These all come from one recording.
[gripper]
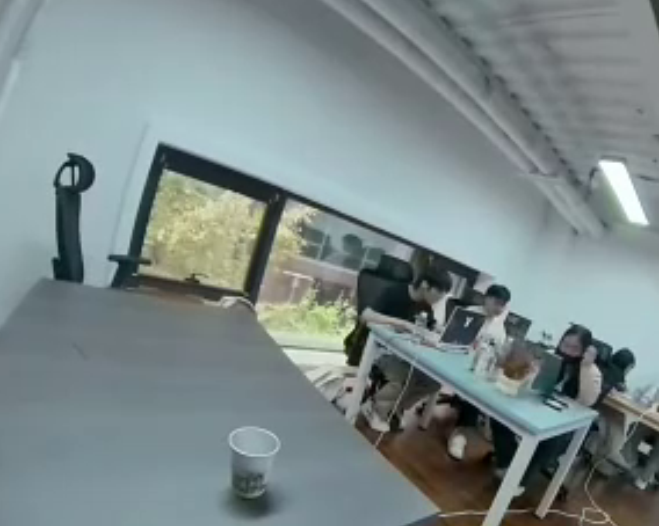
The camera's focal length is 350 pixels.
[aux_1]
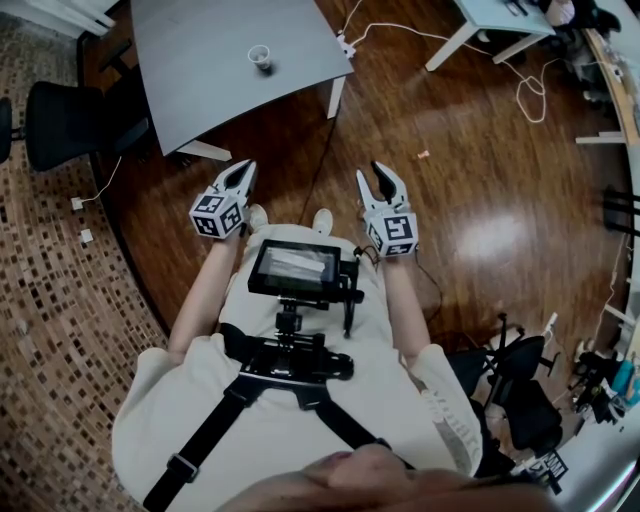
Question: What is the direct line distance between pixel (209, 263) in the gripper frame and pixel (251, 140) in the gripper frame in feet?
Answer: 2.8 ft

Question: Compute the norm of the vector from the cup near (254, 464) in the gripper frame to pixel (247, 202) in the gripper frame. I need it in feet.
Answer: 7.7 ft

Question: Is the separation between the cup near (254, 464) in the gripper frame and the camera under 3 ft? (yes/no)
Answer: yes

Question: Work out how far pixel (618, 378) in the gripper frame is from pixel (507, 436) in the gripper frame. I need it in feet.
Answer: 3.3 ft

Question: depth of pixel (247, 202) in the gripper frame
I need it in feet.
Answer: 8.8 ft

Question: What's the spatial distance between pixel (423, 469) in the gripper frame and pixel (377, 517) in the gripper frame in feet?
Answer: 5.2 ft

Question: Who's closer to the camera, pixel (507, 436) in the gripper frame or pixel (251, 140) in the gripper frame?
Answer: pixel (507, 436) in the gripper frame

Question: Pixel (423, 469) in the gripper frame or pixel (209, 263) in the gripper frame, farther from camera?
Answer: pixel (209, 263) in the gripper frame

